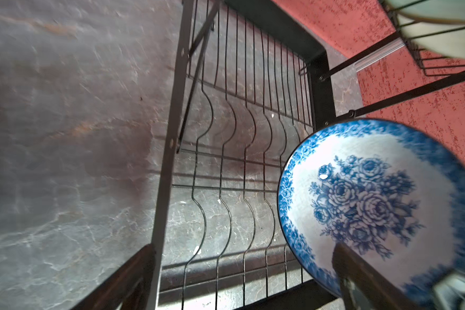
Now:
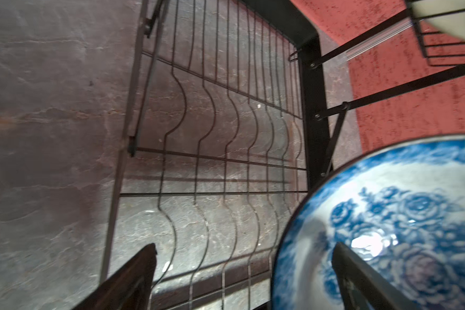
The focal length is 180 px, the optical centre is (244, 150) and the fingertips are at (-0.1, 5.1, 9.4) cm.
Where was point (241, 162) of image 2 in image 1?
[258, 163]
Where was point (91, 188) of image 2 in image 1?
[141, 180]
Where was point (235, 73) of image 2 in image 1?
[252, 87]
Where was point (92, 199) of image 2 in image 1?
[141, 189]
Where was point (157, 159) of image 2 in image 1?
[189, 159]
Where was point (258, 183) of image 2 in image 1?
[273, 184]
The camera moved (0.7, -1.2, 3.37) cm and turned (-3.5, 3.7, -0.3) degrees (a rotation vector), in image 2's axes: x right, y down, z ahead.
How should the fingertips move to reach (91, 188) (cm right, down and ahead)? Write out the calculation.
Same point in image 1: (141, 180)
Lens distortion: small
Corrected for the turn = (141, 180) rotated by (3.5, -3.7, 0.3) degrees = (126, 169)
Shift in x = 126 − 91 = 35 px
Pixels from centre = 126 − 244 = -118 px
Depth = (focal length × move right − pixels from centre × move ahead) ÷ shift = (180 × 0.7 − (-118) × 3.37) ÷ 35 = (126 − (-397.66)) ÷ 35 = 523.66 ÷ 35 = 15.0 cm
Right of the camera ≈ -12.8 cm
Down from the camera ≈ 2.9 cm
Offset = (right, down, depth) − fingertips = (-12.8, 2.9, 15.0) − (-0.1, 5.1, 9.4) = (-12.7, -2.2, 5.6) cm
If I closed now, would that point be between the fingertips? no
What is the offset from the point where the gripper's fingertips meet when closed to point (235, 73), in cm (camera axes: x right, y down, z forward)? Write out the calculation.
Same point in image 1: (252, 87)
Lens distortion: small
Corrected for the turn = (252, 87) rotated by (3.5, -3.7, 0.3) degrees = (241, 74)
Shift in x = 241 − 235 = 6 px, too small to triangulate
Depth by eye ≈ 26.3 cm
Right of the camera ≈ -1.2 cm
Down from the camera ≈ -10.6 cm
Offset = (right, down, depth) − fingertips = (-1.2, -10.6, 26.3) − (-0.1, 5.1, 9.4) = (-1.1, -15.7, 16.9) cm
If I closed now, would that point be between the fingertips? no
